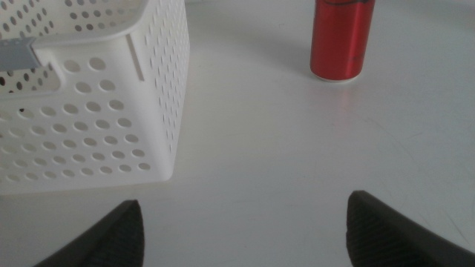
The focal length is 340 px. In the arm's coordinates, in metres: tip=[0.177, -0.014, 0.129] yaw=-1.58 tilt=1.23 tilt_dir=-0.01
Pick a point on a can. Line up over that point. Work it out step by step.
Can: at (341, 38)
Where the gripper would land: below the picture
Gap right in the picture ≈ 0.100 m
Gap up in the picture ≈ 0.240 m
Picture right, in the arm's axes = (cos(yaw), sin(yaw)) = (cos(-1.58), sin(-1.58)) = (-0.009, -1.000)
Picture up, in the arm's axes = (-sin(yaw), cos(yaw)) = (1.000, -0.009)
Move = gap right × picture right + gap up × picture up = 0.100 × (-0.009, -1.000) + 0.240 × (1.000, -0.009) = (0.239, -0.102) m
New position = tip + move = (0.177, -0.014) + (0.239, -0.102) = (0.416, -0.116) m
Length of the move = √(0.239² + (-0.102)²) = 0.260 m
Lined up before moving (within 0.02 m)? 0.260 ≥ 0.02, so no
